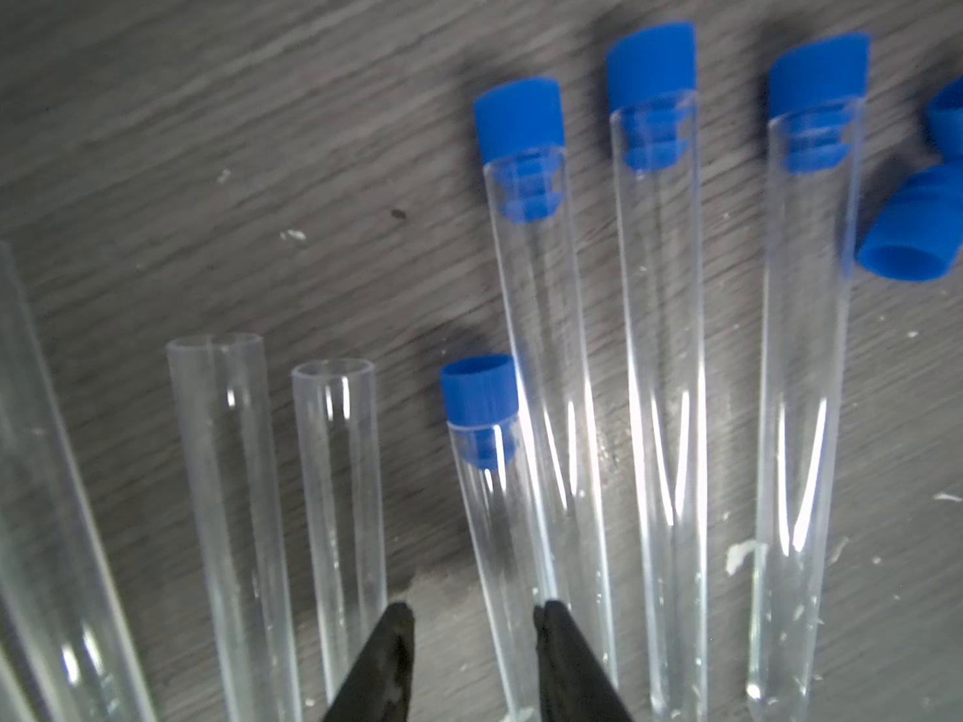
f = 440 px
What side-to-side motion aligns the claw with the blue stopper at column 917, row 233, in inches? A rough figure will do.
That's 4 inches right.
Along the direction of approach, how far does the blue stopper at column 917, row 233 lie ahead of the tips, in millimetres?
32 millimetres.
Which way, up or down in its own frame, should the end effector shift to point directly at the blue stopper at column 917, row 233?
Go up.
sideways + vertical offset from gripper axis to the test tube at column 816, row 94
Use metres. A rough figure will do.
Shift 0.07 metres right and 0.10 metres up.
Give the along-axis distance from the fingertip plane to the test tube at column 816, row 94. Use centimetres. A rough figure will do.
I'd say 3 centimetres.
